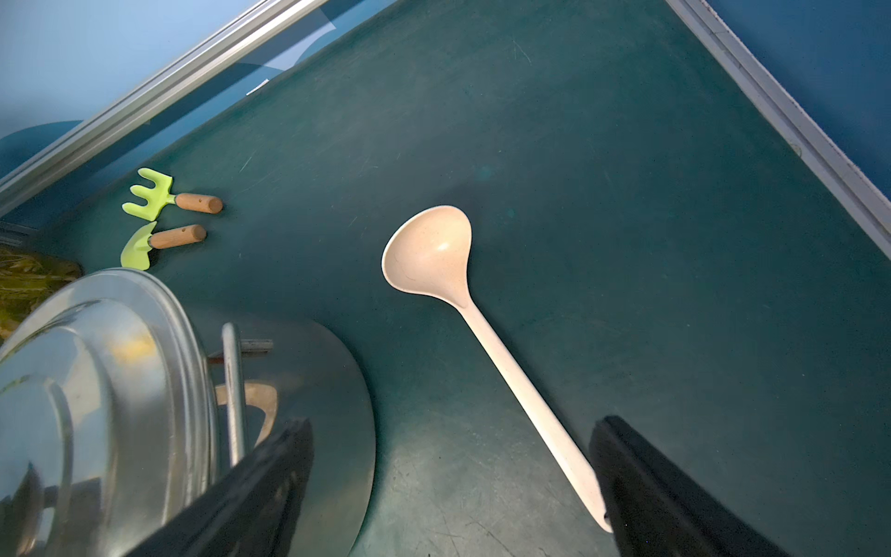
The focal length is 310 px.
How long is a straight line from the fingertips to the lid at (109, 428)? 6.5 inches, roughly.
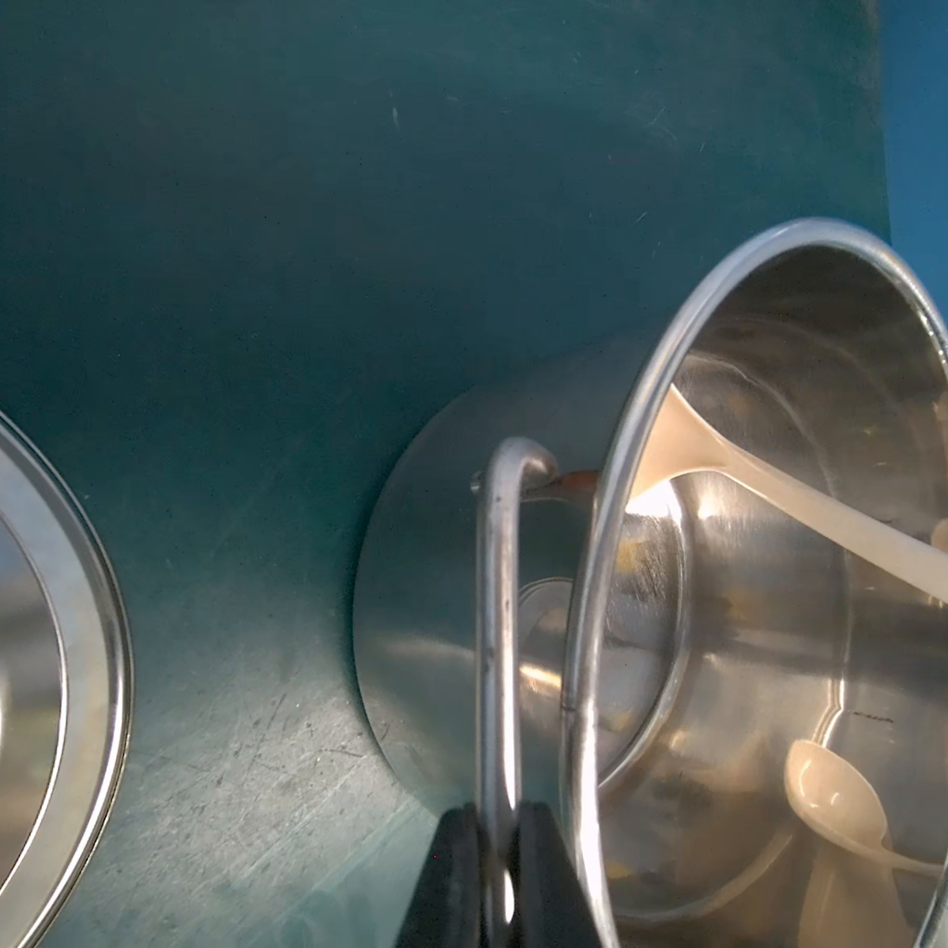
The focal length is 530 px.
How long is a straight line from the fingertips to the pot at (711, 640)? 11.6 inches, roughly.
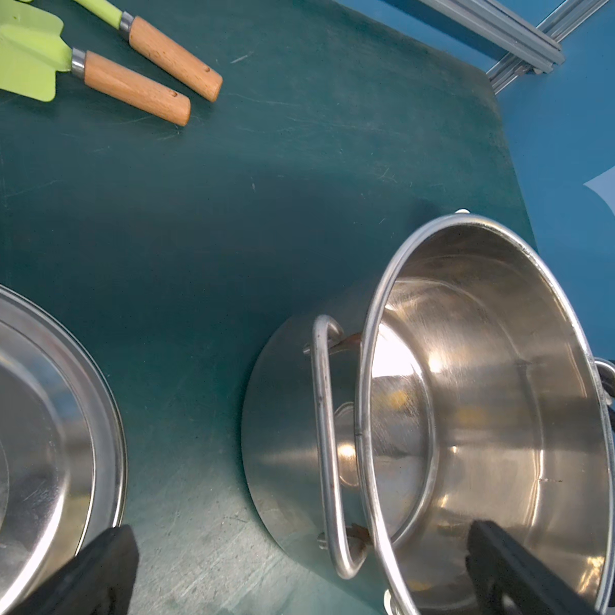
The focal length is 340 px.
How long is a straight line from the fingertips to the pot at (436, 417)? 13.7 inches, roughly.
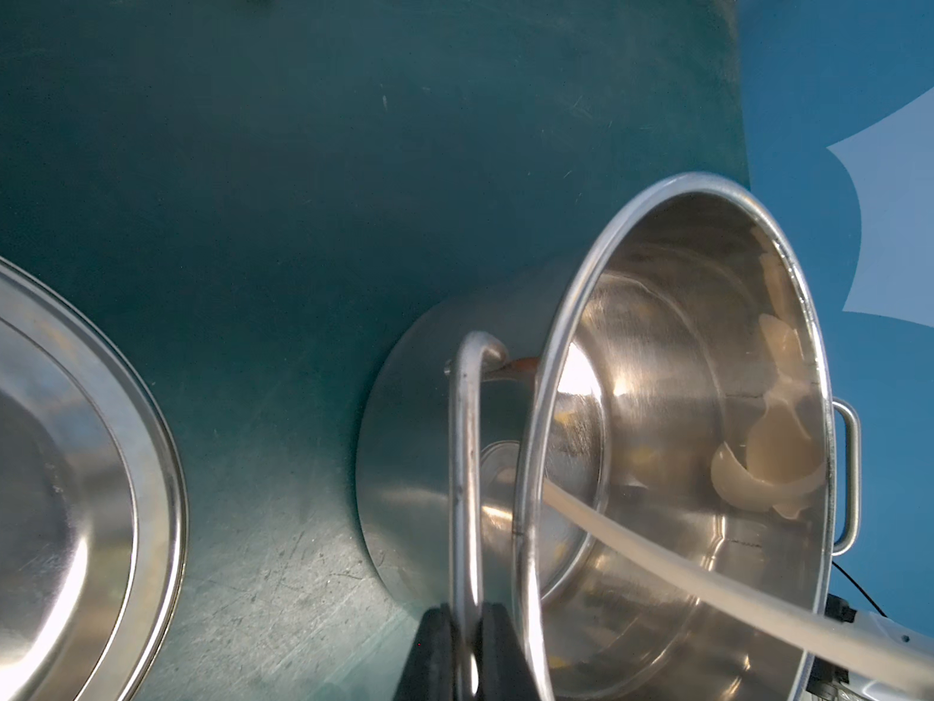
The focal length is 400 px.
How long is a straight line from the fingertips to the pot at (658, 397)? 10.6 inches, roughly.
